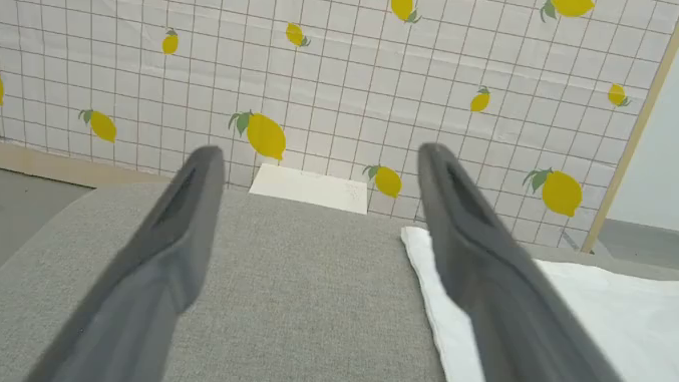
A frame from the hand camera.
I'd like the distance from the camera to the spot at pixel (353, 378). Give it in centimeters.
I'd say 31.5 centimeters.
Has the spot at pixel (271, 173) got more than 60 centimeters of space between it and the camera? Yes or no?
Yes.
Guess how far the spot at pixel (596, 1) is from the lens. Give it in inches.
33.3 inches or so.
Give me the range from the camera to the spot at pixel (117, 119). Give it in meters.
0.989 meters from the camera.
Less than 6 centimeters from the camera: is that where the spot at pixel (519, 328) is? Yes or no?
No.
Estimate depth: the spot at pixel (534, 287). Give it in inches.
3.7 inches or so.
